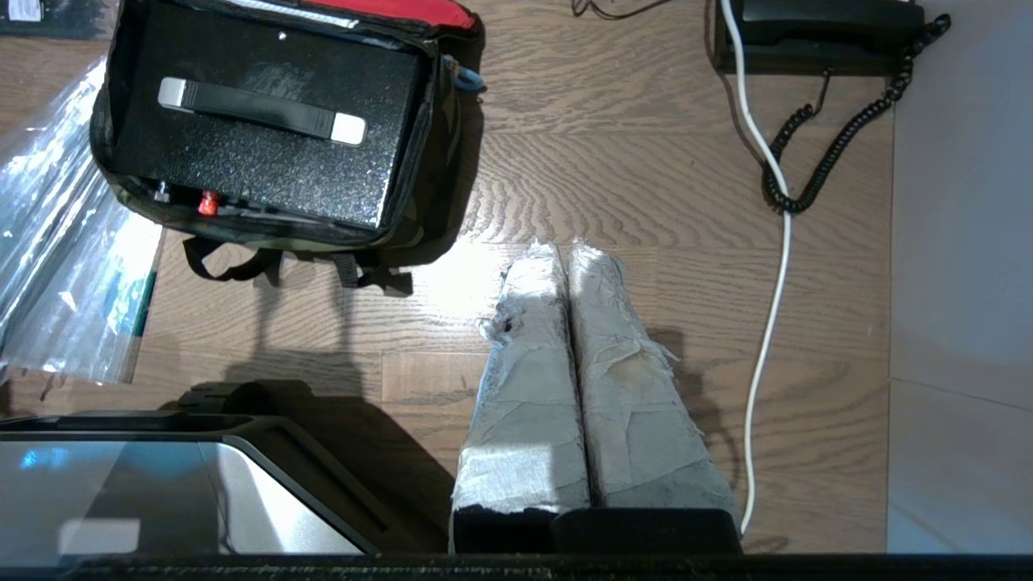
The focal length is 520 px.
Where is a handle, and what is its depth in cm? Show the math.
Pixel: (184, 95)
Endpoints: (159, 89), (365, 131)
Span in the image = sqrt((365 - 159)**2 + (131 - 89)**2) = 210 px
Actual span ~ 19.8 cm
Depth = focal length * actual span / span in the image = 520 * 19.8 / 210 = 49.0 cm
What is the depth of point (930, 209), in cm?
55.5
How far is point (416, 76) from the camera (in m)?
0.489
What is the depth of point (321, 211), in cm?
48.7
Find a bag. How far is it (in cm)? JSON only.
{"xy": [278, 127], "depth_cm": 47.7}
